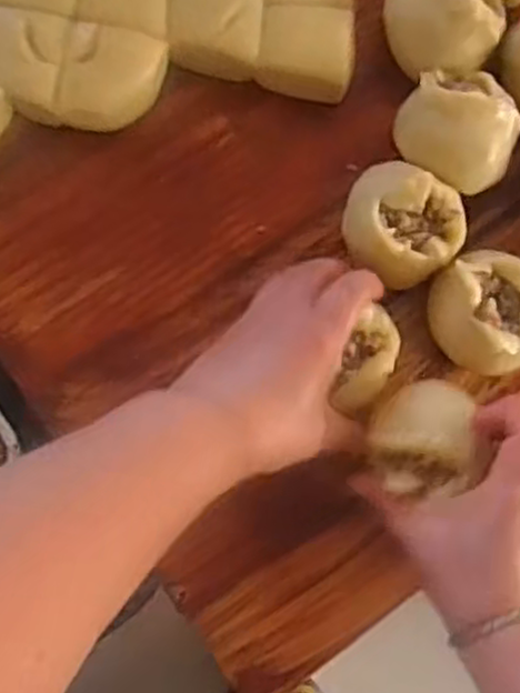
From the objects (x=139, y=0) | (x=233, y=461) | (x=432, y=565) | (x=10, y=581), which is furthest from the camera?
(x=139, y=0)

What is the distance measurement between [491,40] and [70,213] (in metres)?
0.282

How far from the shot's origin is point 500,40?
0.517 metres

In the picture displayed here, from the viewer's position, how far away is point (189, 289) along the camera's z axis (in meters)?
0.518

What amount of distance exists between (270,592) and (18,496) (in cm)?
22.9

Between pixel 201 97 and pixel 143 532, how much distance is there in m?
0.301

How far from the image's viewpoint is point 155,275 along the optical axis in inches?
20.35

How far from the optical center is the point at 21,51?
49.0 cm

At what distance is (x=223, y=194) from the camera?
0.529 meters

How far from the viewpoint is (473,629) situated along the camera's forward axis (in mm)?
428

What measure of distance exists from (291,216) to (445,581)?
9.80 inches

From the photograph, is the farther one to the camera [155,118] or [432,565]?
[155,118]

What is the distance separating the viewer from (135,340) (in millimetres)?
514

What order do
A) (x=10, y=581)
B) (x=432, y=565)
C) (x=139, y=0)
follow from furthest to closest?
1. (x=139, y=0)
2. (x=432, y=565)
3. (x=10, y=581)

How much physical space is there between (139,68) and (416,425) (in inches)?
10.63

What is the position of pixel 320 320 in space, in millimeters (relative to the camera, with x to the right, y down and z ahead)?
(34, -14, 444)

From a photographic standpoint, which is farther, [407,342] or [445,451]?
[407,342]

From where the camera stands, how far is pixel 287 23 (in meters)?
0.505

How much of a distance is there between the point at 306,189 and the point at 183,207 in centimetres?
8.0

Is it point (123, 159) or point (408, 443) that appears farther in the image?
point (123, 159)

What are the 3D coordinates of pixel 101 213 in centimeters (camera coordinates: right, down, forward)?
(-9.8, -8.2, 51.9)

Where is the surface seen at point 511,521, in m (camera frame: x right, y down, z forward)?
(0.139, 0.097, 0.432)

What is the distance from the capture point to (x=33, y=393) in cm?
50.6
